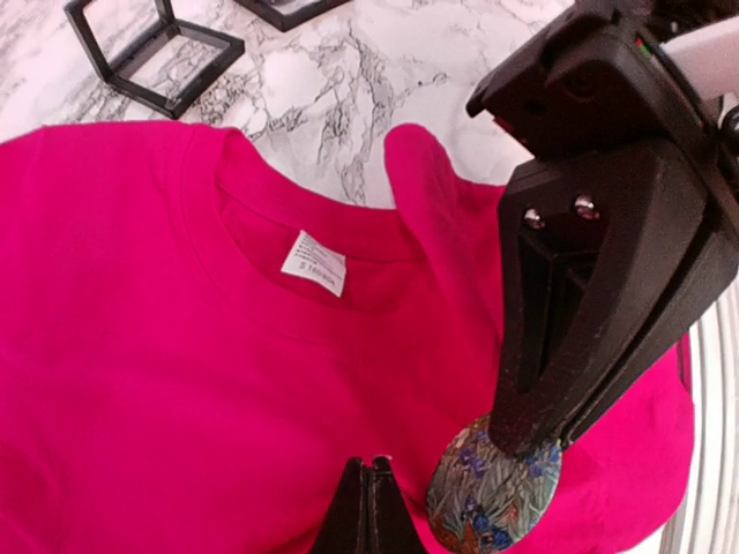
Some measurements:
depth of point <156, 96>: 19.8 cm
closer one (point <361, 79>, point <306, 236>): point <306, 236>
point <107, 254> to point <156, 96> dist: 10.1 cm
point <107, 254> range from camera: 17.1 cm
